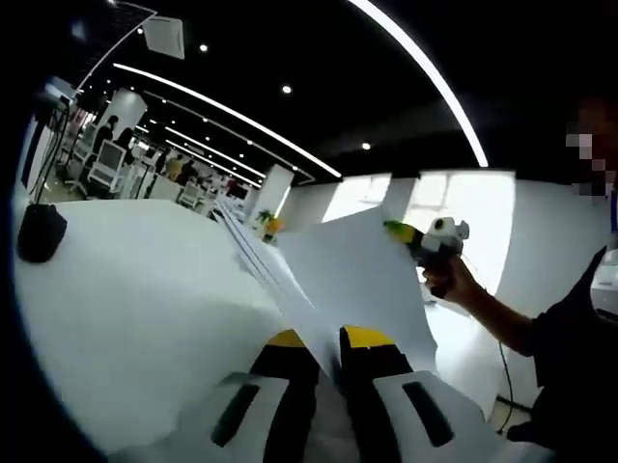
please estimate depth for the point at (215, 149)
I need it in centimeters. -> It's roughly 541.7 centimeters from the lens.
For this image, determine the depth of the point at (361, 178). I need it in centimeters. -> About 497.9 centimeters.
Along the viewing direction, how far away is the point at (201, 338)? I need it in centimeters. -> Maybe 14.7 centimeters.
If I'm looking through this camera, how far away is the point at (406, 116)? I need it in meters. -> 2.636 meters.
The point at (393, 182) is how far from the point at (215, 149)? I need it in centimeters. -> It comes to 531.6 centimeters.
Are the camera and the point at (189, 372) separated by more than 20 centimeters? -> nope
